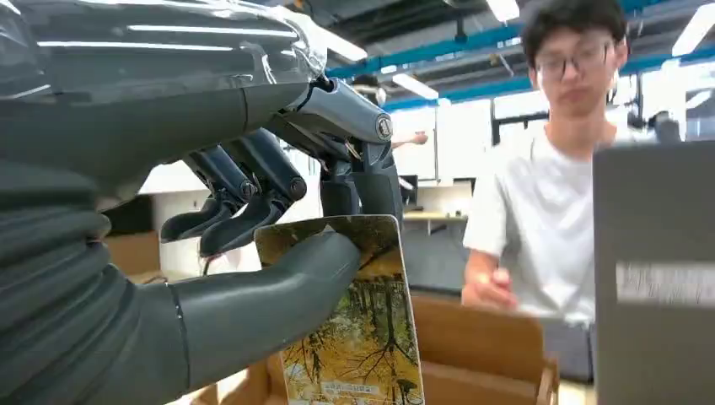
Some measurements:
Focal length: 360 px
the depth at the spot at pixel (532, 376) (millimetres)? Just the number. 215
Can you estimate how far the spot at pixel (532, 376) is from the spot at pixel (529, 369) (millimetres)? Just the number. 4
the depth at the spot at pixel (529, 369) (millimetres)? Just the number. 216
